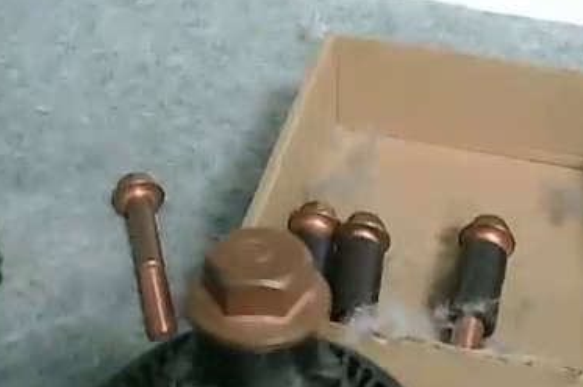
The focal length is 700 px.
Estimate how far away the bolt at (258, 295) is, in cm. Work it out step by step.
True size ≈ 2.0 cm
Edges: (258, 228), (258, 350)
Apparent size = 350 − 228 = 122 px
Depth = focal length × true size / apparent size = 700 × 2.0 / 122 = 11.5 cm
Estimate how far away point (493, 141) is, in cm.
33.1
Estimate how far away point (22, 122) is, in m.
0.340
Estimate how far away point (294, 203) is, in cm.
27.2
